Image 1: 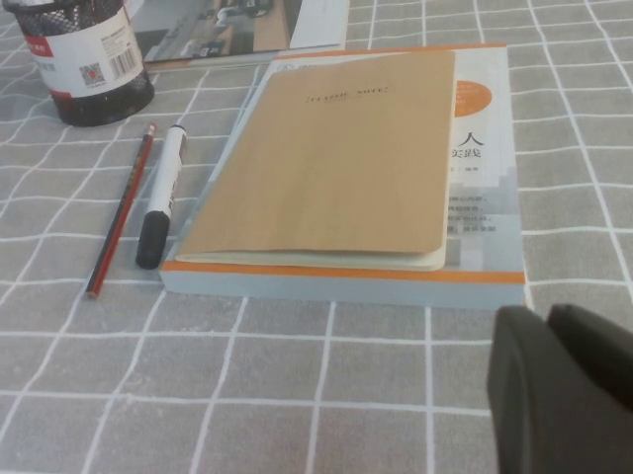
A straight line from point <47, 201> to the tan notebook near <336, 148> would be 8 in long.
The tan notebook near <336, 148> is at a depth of 15 in.
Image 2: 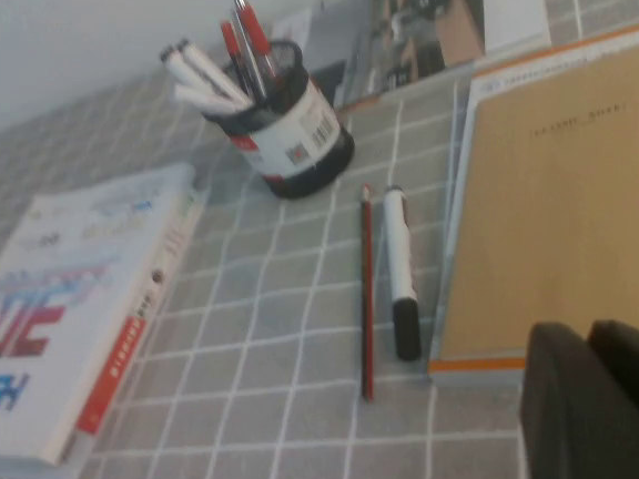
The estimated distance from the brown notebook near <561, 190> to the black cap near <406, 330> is 5 in.
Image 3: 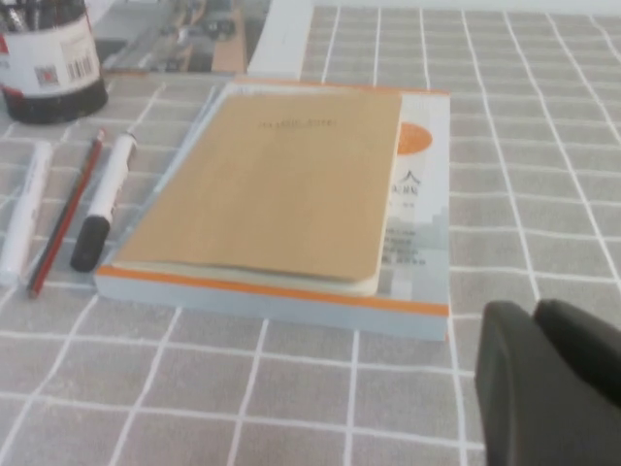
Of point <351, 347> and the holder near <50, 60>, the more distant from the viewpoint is the holder near <50, 60>.
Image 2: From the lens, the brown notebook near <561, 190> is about 15 in away.
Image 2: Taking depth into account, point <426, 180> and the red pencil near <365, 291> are 4 in apart.
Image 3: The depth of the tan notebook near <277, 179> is 14 in.
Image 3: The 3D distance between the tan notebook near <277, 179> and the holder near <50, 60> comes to 9 in.
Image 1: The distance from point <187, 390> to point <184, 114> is 11 in.
